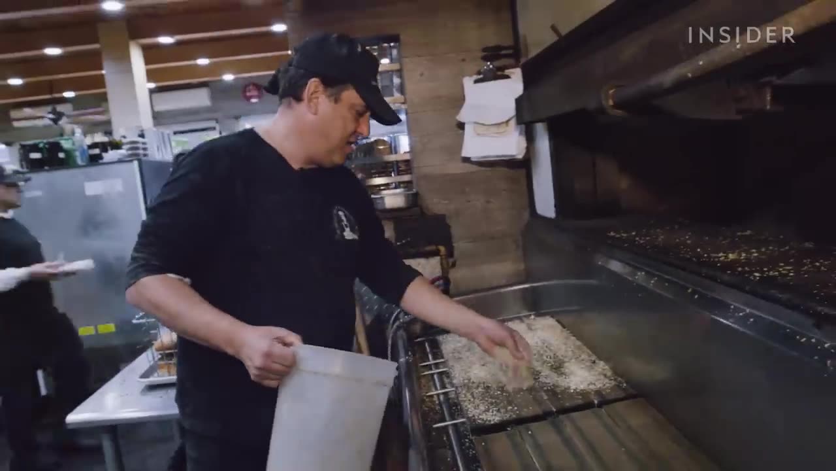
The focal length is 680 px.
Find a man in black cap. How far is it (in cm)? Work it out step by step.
Pixel: (277, 256)
Edge pixels: (200, 470), (354, 41)
Span in pixels = √((354 - 200)² + (470 - 41)²) = 456 px
Actual span ≈ 97.1 cm
Distance from the camera = focal length × actual span / span in pixels = 680 × 97.1 / 456 = 144.8 cm
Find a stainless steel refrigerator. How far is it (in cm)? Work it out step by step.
Pixel: (99, 238)
Edge pixels: (88, 166), (108, 369)
Span in pixels = √((108 - 88)² + (369 - 166)²) = 204 px
Actual span ≈ 107.1 cm
Distance from the camera = focal length × actual span / span in pixels = 680 × 107.1 / 204 = 357.0 cm
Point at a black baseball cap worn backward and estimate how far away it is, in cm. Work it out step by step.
Pixel: (343, 69)
Edge pixels: (299, 44), (400, 116)
Span in pixels = √((400 - 299)² + (116 - 44)²) = 124 px
Actual span ≈ 26.3 cm
Distance from the camera = focal length × actual span / span in pixels = 680 × 26.3 / 124 = 144.2 cm
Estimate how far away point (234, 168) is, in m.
1.435
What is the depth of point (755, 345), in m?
1.171
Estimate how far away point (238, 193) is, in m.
1.432
